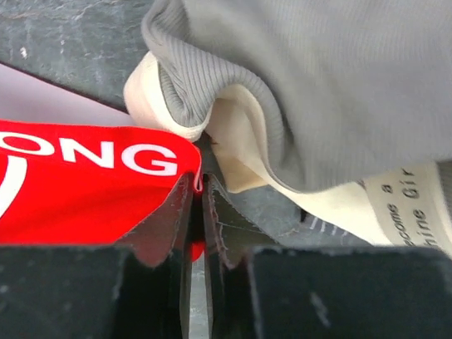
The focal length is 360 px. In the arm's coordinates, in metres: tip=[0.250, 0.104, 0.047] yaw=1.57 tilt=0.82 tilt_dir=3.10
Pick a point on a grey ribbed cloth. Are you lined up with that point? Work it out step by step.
Grey ribbed cloth: pixel (383, 37)
Going straight down, the gripper lands at: (196, 166)
Error right in the picture ~ 0.066 m
Error up in the picture ~ 0.055 m
Picture right, in the arm's axes = (cos(yaw), sin(yaw)) = (cos(1.57), sin(1.57)) = (0.001, 1.000)
Picture up, in the arm's axes = (-sin(yaw), cos(yaw)) = (-1.000, 0.001)
Move = error right * picture right + error up * picture up = 0.066 * (0.001, 1.000) + 0.055 * (-1.000, 0.001) = (-0.055, 0.066) m
Target = tip + move = (0.250, 0.104) + (-0.055, 0.066) = (0.195, 0.170) m
Distance to move = sqrt((-0.055)**2 + 0.066**2) = 0.086 m
Lined up (within 0.02 m)? 0.086 >= 0.02, so no
